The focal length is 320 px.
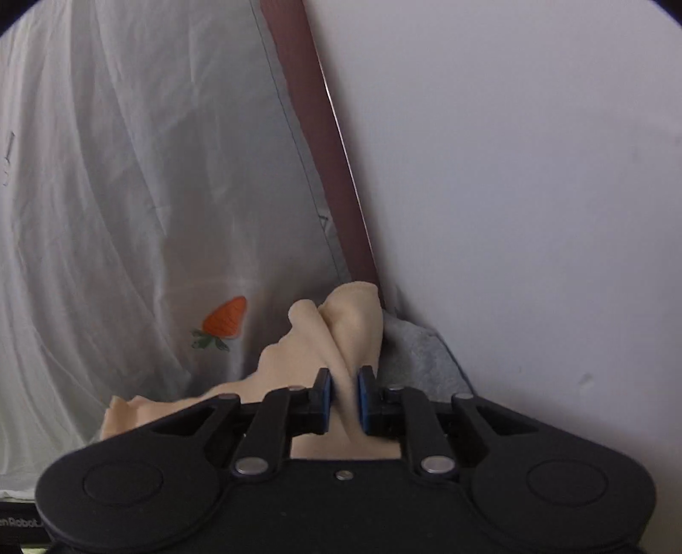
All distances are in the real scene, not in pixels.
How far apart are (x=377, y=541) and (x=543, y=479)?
0.112 ft

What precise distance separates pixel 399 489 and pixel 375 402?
48mm

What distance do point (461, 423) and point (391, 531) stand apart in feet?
0.153

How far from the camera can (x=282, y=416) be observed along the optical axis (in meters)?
0.077

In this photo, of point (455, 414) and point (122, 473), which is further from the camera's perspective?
point (455, 414)

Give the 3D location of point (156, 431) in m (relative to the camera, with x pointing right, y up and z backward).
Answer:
(-0.049, -0.034, -0.064)

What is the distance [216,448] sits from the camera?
6.5 cm

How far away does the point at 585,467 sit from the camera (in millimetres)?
45

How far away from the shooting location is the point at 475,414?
0.077 meters

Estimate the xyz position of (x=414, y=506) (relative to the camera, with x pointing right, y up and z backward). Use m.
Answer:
(0.011, -0.036, -0.045)

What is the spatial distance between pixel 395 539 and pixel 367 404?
5.9 cm

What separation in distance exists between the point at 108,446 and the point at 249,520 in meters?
0.039

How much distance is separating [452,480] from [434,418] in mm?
26

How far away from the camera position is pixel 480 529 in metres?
0.038

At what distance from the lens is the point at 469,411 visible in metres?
0.079

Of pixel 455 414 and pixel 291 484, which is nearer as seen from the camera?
pixel 291 484

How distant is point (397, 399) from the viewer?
9.6 centimetres

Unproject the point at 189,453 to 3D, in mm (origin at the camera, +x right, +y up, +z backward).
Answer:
(-34, -33, -55)

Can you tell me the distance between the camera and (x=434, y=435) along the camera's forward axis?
68mm

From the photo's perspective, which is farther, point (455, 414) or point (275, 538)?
point (455, 414)

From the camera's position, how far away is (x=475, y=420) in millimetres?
73
